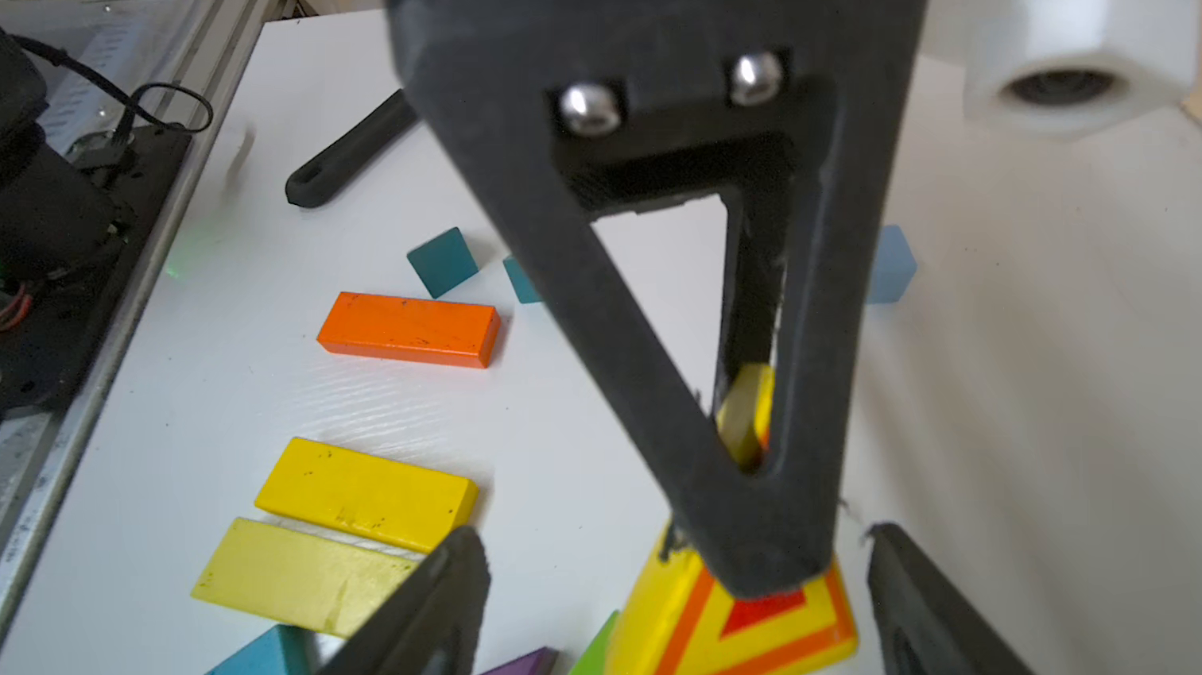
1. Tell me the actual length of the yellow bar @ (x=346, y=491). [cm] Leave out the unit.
9.7
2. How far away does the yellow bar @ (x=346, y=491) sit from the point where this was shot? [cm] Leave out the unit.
24.5
